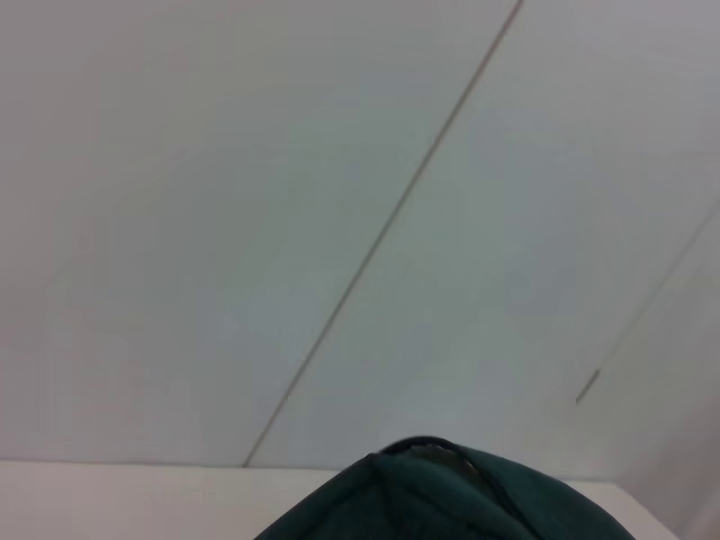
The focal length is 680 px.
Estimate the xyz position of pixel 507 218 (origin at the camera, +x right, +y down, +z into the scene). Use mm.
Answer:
(115, -41, 508)

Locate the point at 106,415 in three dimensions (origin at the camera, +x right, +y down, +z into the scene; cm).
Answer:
(-14.3, 8.3, 40.2)

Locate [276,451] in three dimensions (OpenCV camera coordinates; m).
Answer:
(-0.056, 0.131, 0.506)

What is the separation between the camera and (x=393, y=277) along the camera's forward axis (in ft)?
1.55

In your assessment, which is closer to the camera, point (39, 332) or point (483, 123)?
point (39, 332)

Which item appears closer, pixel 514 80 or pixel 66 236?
pixel 66 236

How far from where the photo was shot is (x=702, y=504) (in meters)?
1.24

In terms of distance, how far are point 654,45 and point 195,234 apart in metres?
0.36

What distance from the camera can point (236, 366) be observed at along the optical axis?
0.44 meters

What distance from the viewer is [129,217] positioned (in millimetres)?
345

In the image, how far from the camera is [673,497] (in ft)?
3.66

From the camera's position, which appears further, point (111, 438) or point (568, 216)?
point (568, 216)

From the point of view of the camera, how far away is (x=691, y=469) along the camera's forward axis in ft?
3.58

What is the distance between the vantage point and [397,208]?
0.44 m

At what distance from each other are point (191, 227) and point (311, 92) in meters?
0.10

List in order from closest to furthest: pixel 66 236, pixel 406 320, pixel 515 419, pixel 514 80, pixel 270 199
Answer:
pixel 66 236
pixel 270 199
pixel 514 80
pixel 406 320
pixel 515 419

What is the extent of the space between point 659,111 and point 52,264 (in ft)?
1.50

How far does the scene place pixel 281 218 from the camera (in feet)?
1.30

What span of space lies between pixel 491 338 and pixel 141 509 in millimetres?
309

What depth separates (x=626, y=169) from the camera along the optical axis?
55.9cm

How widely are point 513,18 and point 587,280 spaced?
284 mm

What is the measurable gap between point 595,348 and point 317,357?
1.150 feet

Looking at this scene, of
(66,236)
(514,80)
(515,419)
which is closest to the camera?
(66,236)
